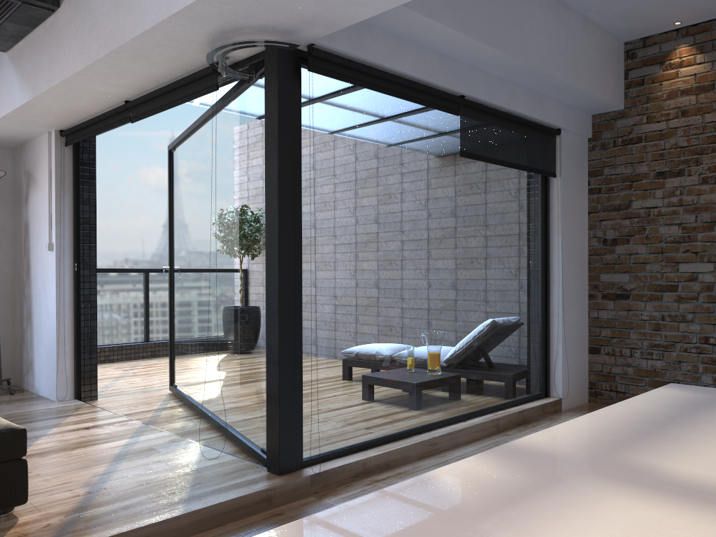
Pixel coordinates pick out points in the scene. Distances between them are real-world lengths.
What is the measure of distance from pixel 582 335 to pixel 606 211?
101cm

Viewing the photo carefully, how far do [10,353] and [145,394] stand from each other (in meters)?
1.31

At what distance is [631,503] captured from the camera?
2.19 ft

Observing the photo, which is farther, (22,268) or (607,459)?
(22,268)

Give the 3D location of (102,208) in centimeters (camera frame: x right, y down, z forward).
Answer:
(-1659, -455, 4026)

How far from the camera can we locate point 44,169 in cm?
483

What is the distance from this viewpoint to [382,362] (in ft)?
11.5

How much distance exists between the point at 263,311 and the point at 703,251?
3.24 metres

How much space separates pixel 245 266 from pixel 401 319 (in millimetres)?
944

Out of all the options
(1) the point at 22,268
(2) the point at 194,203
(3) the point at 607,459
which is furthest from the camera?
(1) the point at 22,268

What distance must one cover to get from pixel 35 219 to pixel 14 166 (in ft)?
2.34

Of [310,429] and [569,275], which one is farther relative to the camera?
[569,275]

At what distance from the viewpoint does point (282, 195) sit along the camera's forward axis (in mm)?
2938

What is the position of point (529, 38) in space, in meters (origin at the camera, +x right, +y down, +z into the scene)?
(1.05, -1.47, 3.81)

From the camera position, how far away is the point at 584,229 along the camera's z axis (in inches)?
197

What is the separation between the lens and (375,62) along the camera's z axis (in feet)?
10.6

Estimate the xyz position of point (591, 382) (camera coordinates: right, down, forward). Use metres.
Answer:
(1.90, 0.85, 5.04)

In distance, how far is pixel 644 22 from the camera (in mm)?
4451

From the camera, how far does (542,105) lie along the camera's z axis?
4.44 meters

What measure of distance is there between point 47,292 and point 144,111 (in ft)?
6.15

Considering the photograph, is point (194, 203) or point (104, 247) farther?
point (104, 247)

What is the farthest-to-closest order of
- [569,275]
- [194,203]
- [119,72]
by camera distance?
1. [569,275]
2. [194,203]
3. [119,72]

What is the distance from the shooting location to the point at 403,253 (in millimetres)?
3626
